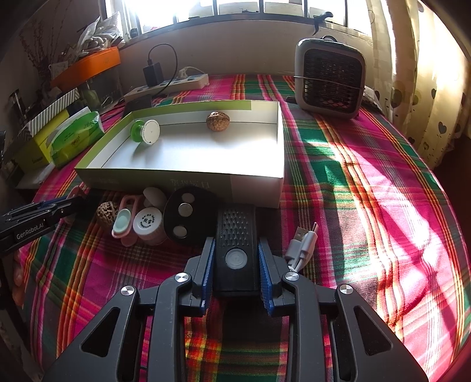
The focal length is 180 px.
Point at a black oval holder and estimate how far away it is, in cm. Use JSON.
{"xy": [188, 217], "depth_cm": 12.4}
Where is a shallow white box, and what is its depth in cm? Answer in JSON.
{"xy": [256, 182], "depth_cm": 12.7}
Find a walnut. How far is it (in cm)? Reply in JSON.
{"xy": [218, 120], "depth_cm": 21.4}
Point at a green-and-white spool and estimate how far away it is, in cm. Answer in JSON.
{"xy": [146, 132], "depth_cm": 21.1}
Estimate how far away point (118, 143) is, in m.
0.235
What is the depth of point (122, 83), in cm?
49.2
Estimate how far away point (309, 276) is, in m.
0.111
